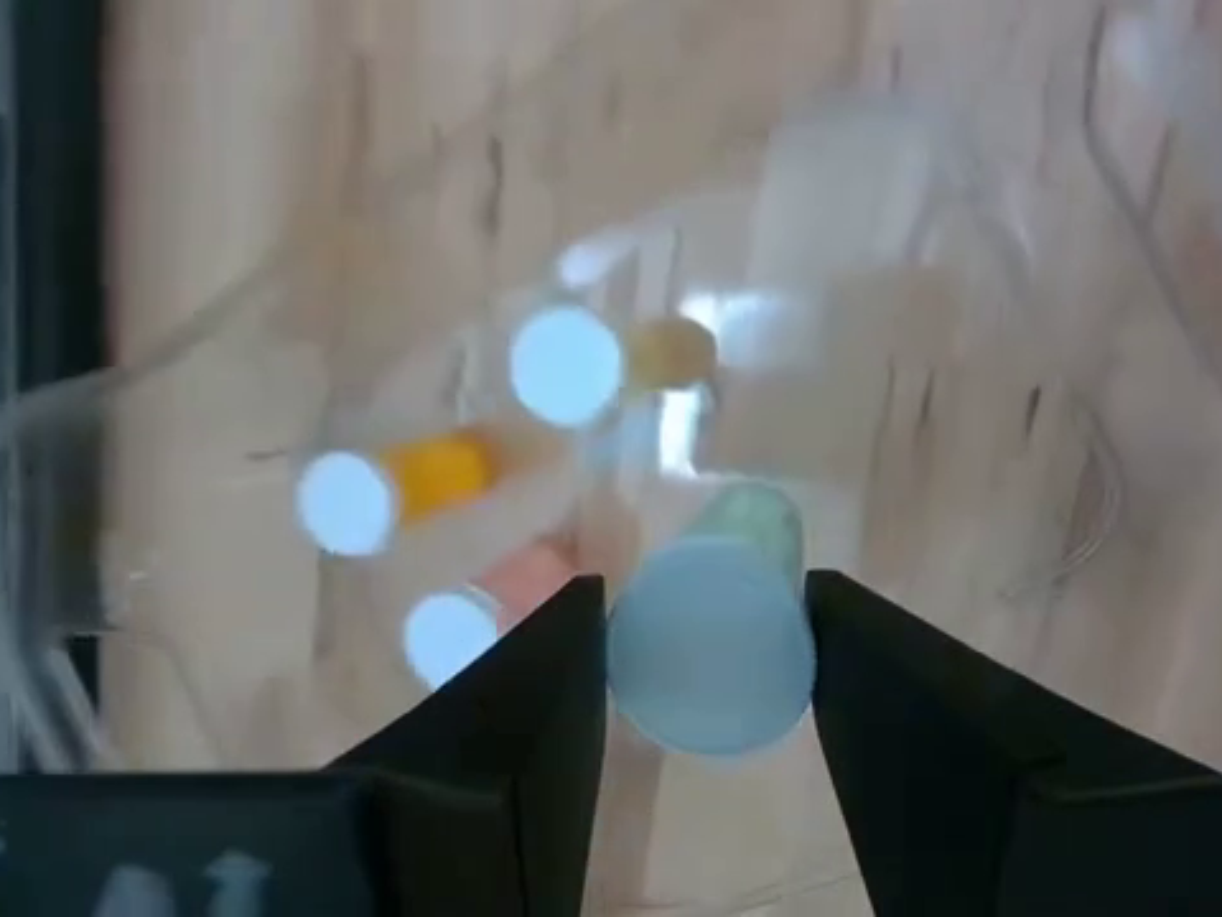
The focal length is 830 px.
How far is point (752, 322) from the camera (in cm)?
24.2
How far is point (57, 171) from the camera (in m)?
0.288
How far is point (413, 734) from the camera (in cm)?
6.5
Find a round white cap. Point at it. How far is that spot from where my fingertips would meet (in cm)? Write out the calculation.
Where the fingertips would meet: pixel (702, 610), depth ~ 11.0 cm
Round white cap: pixel (451, 632), depth ~ 21.6 cm
Ahead = object depth - fingertip depth = 21.6 - 11.0 = 10.6 cm
Right of the fingertips ~ -5.6 cm
Down from the fingertips ~ 2.5 cm
Distance = sqrt(ahead**2 + right**2 + down**2) = sqrt(10.6**2 + (-5.6)**2 + 2.5**2) = 12.2 cm
